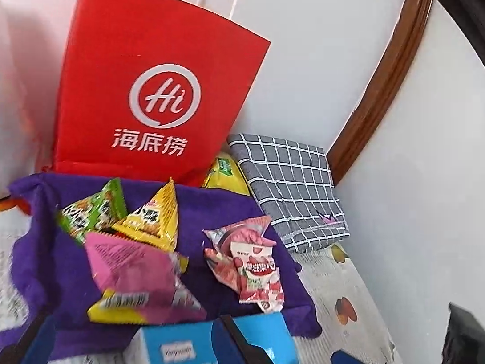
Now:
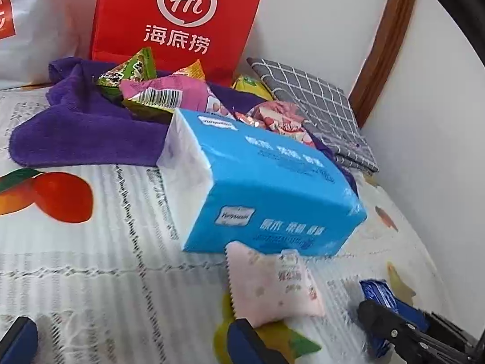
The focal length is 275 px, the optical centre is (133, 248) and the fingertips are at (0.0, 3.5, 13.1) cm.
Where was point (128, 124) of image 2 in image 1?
[95, 334]
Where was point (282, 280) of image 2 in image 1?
out of view
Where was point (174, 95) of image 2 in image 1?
[141, 298]
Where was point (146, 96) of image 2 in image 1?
[112, 302]
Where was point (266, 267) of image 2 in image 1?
out of view
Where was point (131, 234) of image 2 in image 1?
out of view
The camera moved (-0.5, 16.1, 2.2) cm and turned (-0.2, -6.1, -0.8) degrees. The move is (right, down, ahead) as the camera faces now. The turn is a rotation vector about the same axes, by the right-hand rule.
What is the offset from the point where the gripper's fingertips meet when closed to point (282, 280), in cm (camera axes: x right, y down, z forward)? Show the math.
In image 1: out of view, so can't triangulate
Depth ≈ 14.3 cm
Right of the camera ≈ 8.8 cm
Down from the camera ≈ 1.9 cm
From the fingertips = (right, down, depth) - fingertips = (8.8, 1.9, 14.3) - (0.0, 3.5, 13.1) = (8.8, -1.6, 1.2) cm
Between the fingers? no
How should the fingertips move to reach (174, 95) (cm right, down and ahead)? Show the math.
In image 1: (141, 298)
Lens distortion: too large to triangulate
Depth ≈ 19.1 cm
Right of the camera ≈ 3.3 cm
Down from the camera ≈ -12.1 cm
From the fingertips = (right, down, depth) - fingertips = (3.3, -12.1, 19.1) - (0.0, 3.5, 13.1) = (3.3, -15.6, 6.0) cm
Between the fingers? no
